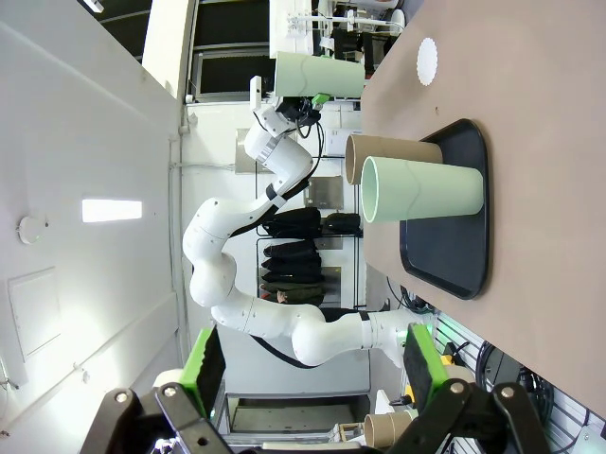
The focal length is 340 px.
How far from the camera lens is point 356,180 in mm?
557

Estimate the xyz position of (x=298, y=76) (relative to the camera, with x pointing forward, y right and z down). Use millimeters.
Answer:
(571, -10, -288)

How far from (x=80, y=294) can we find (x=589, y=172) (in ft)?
9.075

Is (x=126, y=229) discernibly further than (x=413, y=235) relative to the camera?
Yes

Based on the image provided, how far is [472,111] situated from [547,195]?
0.641ft

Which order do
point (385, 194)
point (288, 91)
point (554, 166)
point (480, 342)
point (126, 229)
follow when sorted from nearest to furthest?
1. point (554, 166)
2. point (385, 194)
3. point (288, 91)
4. point (480, 342)
5. point (126, 229)

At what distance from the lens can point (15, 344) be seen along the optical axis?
1.361m

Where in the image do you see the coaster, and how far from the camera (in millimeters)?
[428,61], 554 millimeters

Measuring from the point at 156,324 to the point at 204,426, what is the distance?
3.929m

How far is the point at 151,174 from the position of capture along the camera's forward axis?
11.940 feet

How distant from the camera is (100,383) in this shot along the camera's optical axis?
219.2 cm

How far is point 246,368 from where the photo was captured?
14.792ft

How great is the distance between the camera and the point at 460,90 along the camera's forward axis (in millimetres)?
459

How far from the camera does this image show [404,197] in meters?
0.402

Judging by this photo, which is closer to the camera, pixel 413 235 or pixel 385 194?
pixel 385 194

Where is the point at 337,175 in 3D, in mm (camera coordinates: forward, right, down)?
(4539, 441, -821)

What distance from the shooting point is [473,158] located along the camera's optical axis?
0.437 metres

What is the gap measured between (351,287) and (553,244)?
4.016 metres
